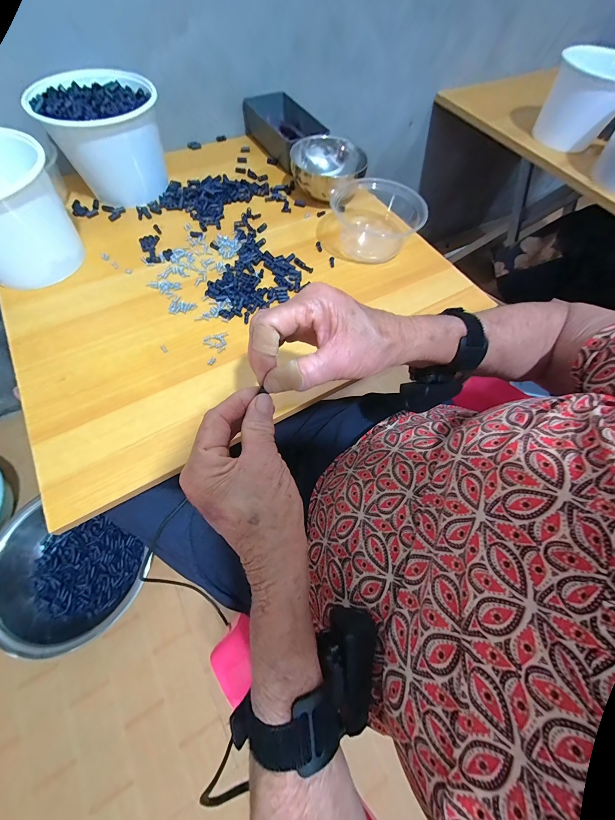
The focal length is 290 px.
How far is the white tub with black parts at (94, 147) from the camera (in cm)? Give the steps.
Opposite edges: (21, 105), (155, 105)
Physical size ≈ 21.1 cm
Size in pixels = 155 - 21 = 134 px
Depth = focal length · physical size / size in pixels = 290 · 21.1 / 134 = 45.7 cm
